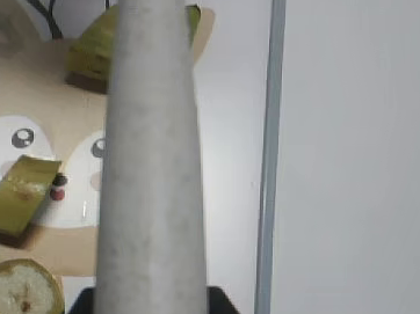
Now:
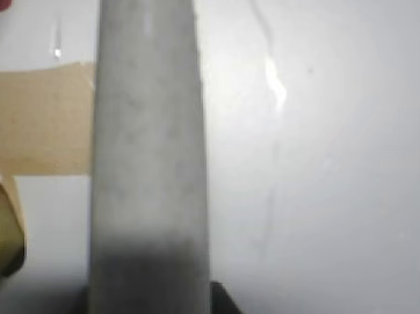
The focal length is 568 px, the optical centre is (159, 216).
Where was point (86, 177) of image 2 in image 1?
[95, 277]
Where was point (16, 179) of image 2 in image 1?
[62, 278]
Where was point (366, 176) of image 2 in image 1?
[218, 280]
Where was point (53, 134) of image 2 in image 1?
[81, 257]
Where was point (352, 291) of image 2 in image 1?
out of view
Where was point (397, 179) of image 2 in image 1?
[231, 281]
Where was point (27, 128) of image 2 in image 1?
[68, 254]
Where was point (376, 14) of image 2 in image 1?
[222, 211]
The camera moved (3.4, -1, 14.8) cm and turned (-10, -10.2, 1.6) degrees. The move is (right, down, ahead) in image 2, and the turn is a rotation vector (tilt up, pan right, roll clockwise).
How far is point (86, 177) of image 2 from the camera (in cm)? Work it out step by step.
Same point in image 1: (95, 277)
Lens distortion: small
With the camera's turn undone = (95, 277) rotated by (10, 10.2, -1.6) degrees = (197, 178)
Shift in x = 197 − 86 = 111 px
Pixels from centre = 197 − 159 = 38 px
Depth = (focal length × move right − pixels from centre × move ahead) ÷ shift = (568 × 3.4 − 38 × 14.8) ÷ 111 = (1931.2 − 562.4) ÷ 111 = 1368.8 ÷ 111 = 12.3 cm
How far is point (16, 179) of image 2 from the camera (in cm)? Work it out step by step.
Same point in image 1: (62, 278)
Lens distortion: small
With the camera's turn undone = (62, 278) rotated by (10, 10.2, -1.6) degrees = (165, 179)
Shift in x = 165 − 16 = 149 px
Pixels from centre = 165 − 159 = 6 px
Depth = (focal length × move right − pixels from centre × move ahead) ÷ shift = (568 × 3.4 − 6 × 14.8) ÷ 149 = (1931.2 − 88.8) ÷ 149 = 1842.4 ÷ 149 = 12.4 cm
